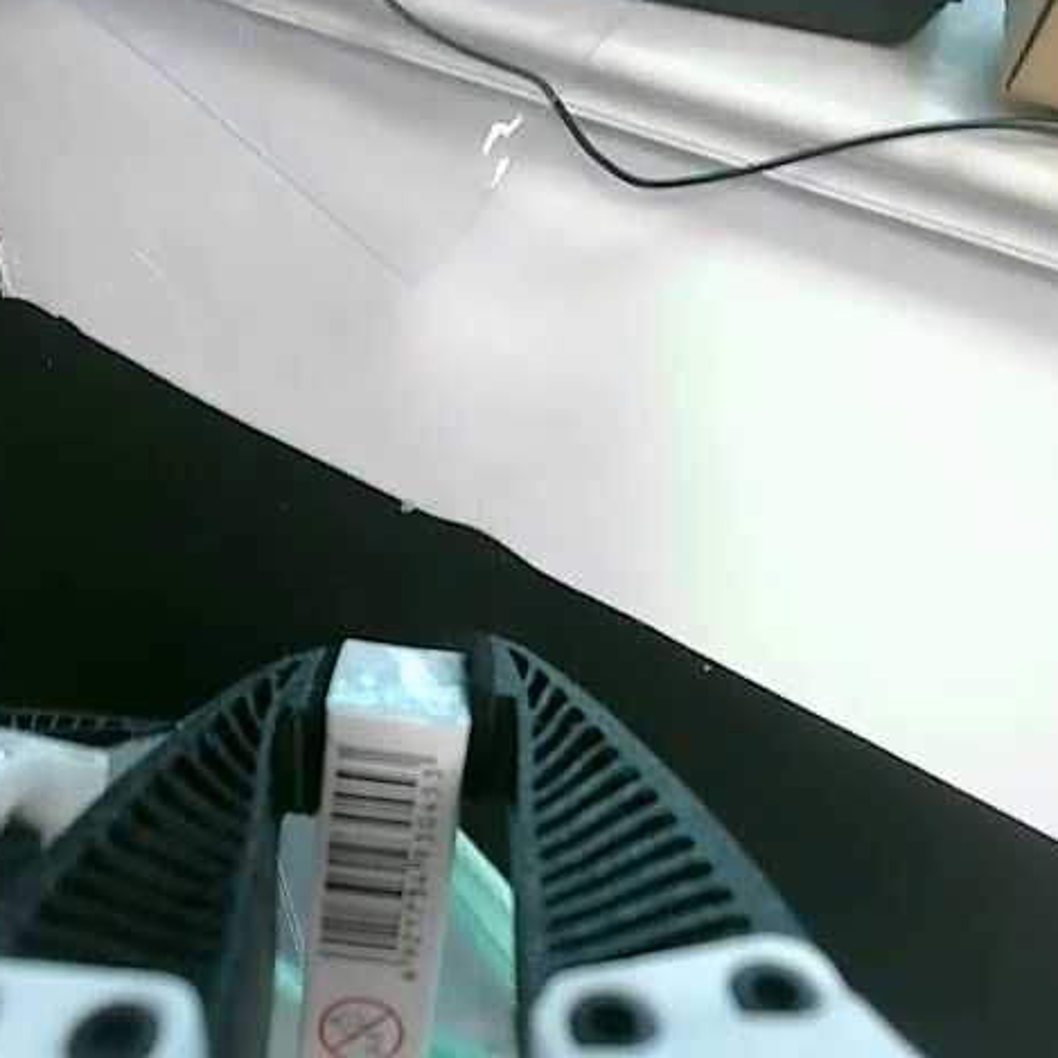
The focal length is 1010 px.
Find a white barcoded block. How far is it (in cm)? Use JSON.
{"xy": [375, 842], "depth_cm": 12.2}
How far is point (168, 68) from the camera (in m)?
0.45
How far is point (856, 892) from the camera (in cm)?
42.0
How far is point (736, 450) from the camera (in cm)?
40.3
